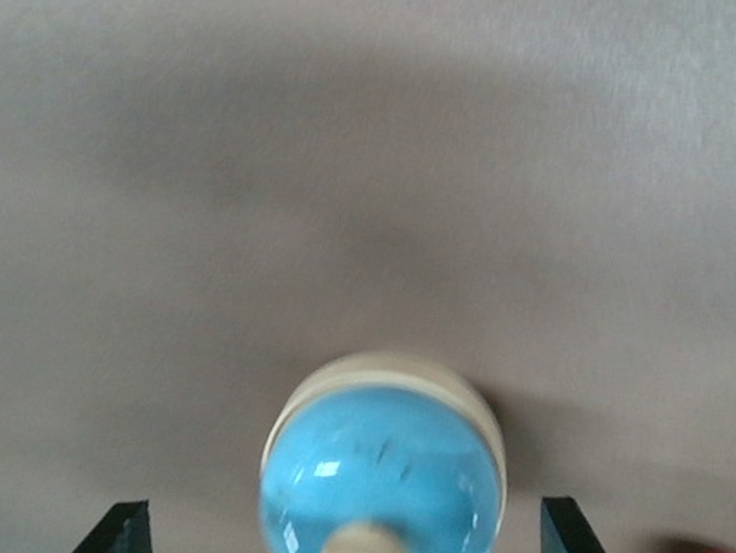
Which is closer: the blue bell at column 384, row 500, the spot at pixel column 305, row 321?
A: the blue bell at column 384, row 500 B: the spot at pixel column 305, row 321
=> A
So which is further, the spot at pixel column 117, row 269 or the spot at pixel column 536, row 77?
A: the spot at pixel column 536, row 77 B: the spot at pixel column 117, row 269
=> B
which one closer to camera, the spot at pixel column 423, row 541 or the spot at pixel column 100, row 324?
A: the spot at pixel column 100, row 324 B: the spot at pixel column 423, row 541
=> B
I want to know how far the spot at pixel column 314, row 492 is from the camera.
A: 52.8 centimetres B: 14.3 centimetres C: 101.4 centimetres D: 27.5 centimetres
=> B
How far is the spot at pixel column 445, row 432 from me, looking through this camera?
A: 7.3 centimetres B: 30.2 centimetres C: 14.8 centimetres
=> C
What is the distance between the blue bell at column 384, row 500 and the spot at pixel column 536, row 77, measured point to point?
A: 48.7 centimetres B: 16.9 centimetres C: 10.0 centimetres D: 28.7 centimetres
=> C
